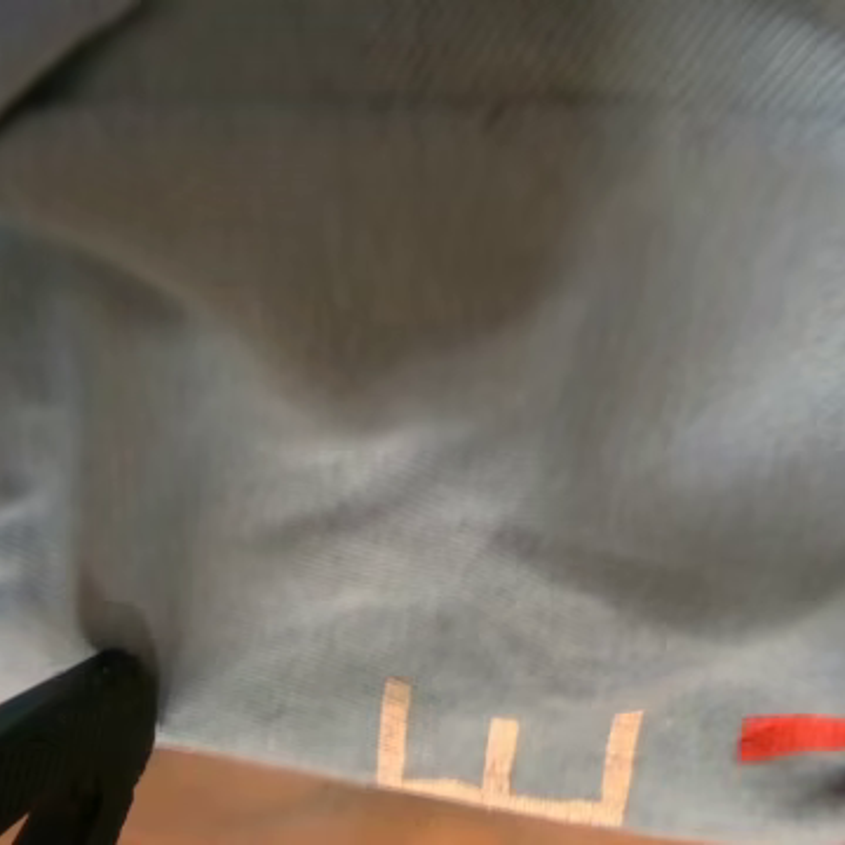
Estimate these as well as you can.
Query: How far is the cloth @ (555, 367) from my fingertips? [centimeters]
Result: 4.4
